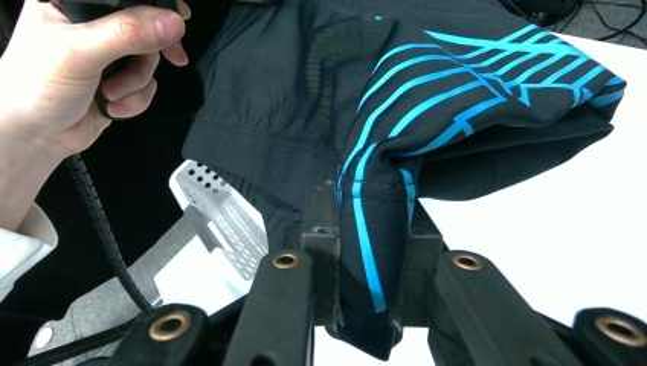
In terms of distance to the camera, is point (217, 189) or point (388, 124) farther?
point (217, 189)

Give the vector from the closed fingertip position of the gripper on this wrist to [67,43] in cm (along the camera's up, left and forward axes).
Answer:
(7.8, 13.9, 5.6)

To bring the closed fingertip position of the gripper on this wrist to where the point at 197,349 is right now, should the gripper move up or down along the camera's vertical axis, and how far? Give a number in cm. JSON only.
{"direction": "down", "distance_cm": 2.1}

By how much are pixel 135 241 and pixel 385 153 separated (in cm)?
126.1

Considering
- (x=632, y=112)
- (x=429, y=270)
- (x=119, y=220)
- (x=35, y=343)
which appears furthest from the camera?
(x=35, y=343)

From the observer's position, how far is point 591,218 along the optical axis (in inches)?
11.30

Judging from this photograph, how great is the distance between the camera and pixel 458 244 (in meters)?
0.321

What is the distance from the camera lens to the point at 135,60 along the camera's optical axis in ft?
0.665

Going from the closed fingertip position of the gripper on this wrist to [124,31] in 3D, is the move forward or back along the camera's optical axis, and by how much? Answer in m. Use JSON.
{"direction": "forward", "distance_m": 0.056}

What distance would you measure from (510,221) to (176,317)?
32.5 centimetres

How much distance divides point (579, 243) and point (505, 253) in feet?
0.189

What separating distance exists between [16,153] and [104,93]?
0.197 feet

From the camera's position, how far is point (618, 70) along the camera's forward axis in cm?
36.7

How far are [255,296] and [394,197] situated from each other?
0.121ft

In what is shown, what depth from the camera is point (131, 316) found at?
4.093 feet

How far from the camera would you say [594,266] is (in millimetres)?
269

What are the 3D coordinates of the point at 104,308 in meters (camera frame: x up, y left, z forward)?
(-0.508, 0.880, 1.326)

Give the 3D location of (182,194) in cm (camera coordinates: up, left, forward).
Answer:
(-1.4, 16.4, 38.7)

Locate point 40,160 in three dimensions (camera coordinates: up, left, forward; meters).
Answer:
(0.014, 0.178, 0.208)

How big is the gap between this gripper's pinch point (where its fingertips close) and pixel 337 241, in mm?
35

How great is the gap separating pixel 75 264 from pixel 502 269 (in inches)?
51.14

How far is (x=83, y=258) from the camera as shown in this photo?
43.44 inches

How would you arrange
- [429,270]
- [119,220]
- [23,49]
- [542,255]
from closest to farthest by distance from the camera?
[429,270] < [23,49] < [542,255] < [119,220]

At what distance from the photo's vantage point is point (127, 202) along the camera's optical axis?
101.4 centimetres

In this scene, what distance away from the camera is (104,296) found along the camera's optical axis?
136.0 cm

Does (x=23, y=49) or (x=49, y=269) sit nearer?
(x=23, y=49)

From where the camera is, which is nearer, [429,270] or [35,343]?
[429,270]
